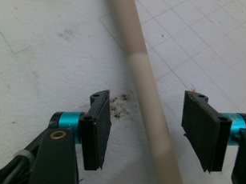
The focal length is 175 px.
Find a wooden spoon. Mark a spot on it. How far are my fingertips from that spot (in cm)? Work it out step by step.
Where the fingertips would meet: at (144, 107), depth ≈ 11.4 cm
Wooden spoon: at (148, 96), depth ≈ 11.4 cm
Ahead = object depth - fingertip depth = 11.4 - 11.4 = 0.0 cm
Right of the fingertips ≈ 0.3 cm
Down from the fingertips ≈ -0.7 cm
Distance = √(ahead² + right² + down²) = √(0.0² + 0.3² + (-0.7)²) = 0.8 cm
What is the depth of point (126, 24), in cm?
13.4
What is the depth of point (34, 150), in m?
0.07
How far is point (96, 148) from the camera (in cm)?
7.1
